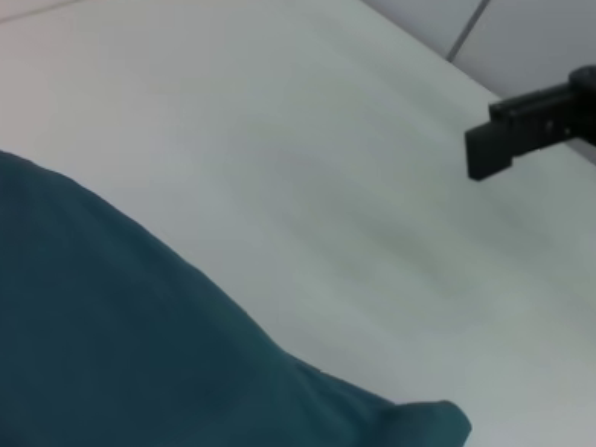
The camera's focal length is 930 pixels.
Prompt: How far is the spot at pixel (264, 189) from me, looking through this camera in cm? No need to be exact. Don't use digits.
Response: fifty-three centimetres

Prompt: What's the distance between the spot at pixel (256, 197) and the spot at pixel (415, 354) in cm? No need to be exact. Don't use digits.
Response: twelve centimetres

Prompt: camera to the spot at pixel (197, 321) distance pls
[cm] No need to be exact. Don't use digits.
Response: forty-one centimetres

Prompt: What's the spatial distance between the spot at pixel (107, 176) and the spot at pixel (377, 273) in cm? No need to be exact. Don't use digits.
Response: fifteen centimetres

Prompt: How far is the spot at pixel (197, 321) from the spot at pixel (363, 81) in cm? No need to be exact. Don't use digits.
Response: thirty-three centimetres

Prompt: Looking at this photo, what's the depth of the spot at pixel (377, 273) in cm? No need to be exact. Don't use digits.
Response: fifty-one centimetres

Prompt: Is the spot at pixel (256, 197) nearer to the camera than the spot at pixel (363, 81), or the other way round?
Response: the spot at pixel (256, 197)

